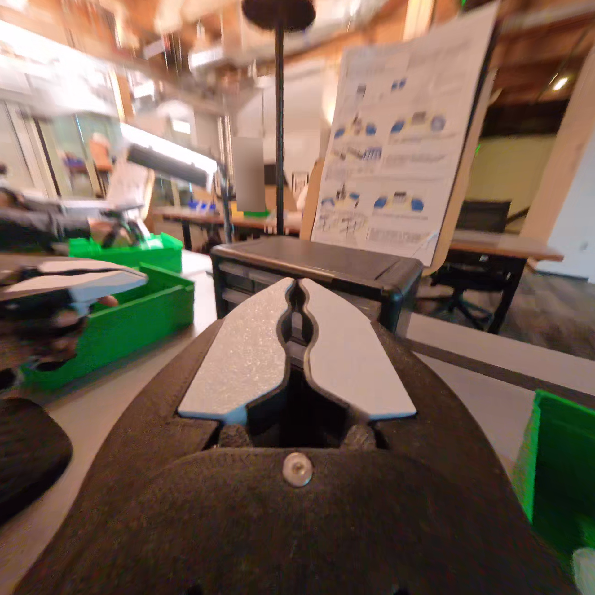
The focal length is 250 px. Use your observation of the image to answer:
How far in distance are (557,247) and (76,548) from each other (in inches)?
198.80

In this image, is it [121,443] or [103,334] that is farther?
[103,334]

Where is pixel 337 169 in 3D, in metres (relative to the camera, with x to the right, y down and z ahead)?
(0.094, -0.300, 0.585)

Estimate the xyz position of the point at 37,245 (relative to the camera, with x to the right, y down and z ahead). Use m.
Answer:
(-0.785, -0.158, 0.754)

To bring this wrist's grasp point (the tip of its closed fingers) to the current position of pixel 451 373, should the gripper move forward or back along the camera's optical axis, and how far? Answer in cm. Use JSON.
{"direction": "forward", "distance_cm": 31.4}

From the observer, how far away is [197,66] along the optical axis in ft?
12.513

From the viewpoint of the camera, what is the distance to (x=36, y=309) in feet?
0.671

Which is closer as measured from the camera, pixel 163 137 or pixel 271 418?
pixel 271 418

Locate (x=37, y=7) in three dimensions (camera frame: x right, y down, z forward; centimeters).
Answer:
(-330.7, -367.7, 317.0)

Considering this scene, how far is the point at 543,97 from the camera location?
4.955 m

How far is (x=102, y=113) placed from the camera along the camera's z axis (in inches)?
176.22

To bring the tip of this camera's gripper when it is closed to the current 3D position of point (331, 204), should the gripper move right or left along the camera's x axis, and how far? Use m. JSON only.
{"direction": "right", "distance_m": 0.082}

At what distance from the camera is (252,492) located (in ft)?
0.153

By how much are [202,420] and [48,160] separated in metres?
6.332

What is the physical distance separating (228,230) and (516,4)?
209.49 inches

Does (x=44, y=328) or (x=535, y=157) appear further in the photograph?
(x=535, y=157)

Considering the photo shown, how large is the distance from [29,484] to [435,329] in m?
0.705

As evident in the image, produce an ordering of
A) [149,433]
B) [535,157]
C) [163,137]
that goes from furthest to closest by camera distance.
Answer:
1. [535,157]
2. [163,137]
3. [149,433]

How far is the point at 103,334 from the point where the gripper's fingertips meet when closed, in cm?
42.3

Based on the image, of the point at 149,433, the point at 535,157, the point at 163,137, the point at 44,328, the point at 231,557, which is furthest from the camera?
the point at 535,157

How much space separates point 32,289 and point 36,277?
0.024 m

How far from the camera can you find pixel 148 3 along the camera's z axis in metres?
3.477

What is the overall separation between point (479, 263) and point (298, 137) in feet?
14.573

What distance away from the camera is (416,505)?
4.5cm

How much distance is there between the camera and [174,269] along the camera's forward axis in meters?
0.854

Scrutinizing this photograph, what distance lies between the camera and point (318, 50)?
4134 mm

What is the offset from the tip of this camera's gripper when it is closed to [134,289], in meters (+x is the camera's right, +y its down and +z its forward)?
(-0.413, -0.013, 0.487)
